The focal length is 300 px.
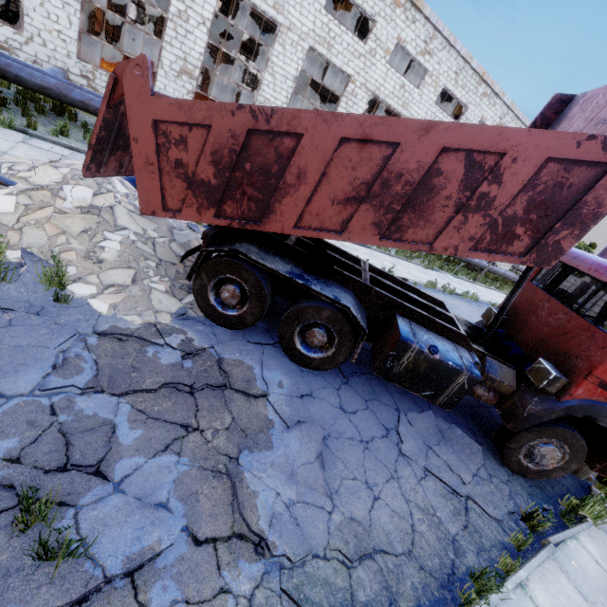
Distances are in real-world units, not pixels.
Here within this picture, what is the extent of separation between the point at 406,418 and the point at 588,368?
2.74 metres

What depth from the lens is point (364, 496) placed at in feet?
12.4

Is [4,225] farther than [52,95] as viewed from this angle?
No

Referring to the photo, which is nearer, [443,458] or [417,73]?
[443,458]

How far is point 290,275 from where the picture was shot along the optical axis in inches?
180

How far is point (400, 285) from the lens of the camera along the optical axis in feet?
21.0

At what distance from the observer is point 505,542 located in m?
4.14

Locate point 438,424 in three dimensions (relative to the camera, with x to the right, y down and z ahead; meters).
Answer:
(2.53, 2.26, 5.68)

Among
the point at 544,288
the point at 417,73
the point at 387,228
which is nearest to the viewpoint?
the point at 387,228

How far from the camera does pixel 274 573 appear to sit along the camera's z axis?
2.73 m

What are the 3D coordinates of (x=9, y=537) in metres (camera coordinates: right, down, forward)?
(-2.15, 1.70, 2.21)

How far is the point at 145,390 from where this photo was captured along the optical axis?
3.62 meters

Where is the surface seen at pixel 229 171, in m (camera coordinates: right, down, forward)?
(-0.96, -1.71, 3.92)

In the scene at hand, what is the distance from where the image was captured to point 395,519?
3.70m

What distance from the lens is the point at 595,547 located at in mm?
4832

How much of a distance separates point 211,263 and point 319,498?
350cm

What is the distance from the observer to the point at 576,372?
4.57 metres

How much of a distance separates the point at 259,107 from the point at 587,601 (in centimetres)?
748

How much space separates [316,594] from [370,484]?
1473 mm

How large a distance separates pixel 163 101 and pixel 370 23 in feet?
81.8

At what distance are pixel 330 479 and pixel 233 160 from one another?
165 inches

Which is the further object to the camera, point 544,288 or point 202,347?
point 544,288

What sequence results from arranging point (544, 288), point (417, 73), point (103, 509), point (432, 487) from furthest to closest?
point (417, 73)
point (544, 288)
point (432, 487)
point (103, 509)
